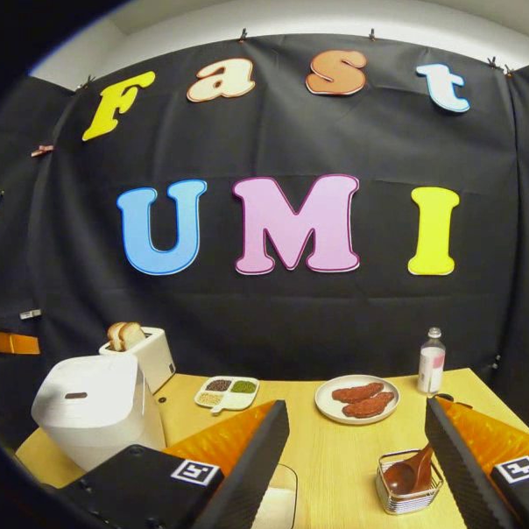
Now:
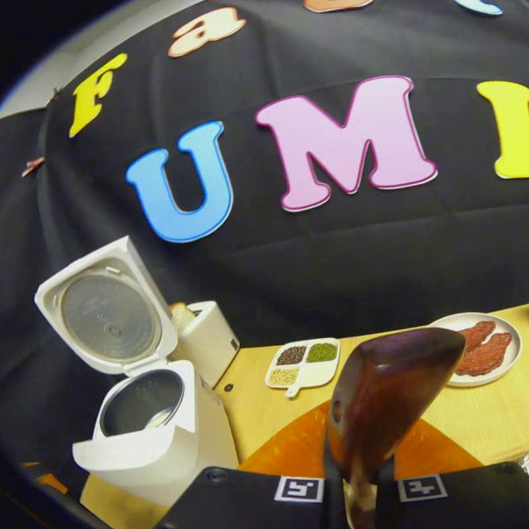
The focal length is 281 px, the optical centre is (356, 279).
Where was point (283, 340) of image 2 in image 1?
[213, 373]
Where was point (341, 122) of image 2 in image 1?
[295, 209]
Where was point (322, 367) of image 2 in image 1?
[242, 397]
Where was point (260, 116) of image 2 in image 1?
[236, 188]
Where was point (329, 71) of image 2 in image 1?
[300, 159]
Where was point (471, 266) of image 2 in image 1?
[375, 339]
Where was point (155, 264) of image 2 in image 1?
[120, 285]
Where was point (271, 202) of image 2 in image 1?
[228, 262]
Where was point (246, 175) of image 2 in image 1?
[214, 233]
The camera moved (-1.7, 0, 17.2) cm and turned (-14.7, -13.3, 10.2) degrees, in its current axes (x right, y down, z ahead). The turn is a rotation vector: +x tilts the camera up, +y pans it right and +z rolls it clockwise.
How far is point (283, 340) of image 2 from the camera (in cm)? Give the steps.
In image 1: (213, 373)
Lens distortion: too large to triangulate
Depth ≈ 74.8 cm
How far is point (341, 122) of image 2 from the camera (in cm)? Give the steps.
In image 1: (295, 209)
Lens distortion: too large to triangulate
Depth ≈ 51.7 cm
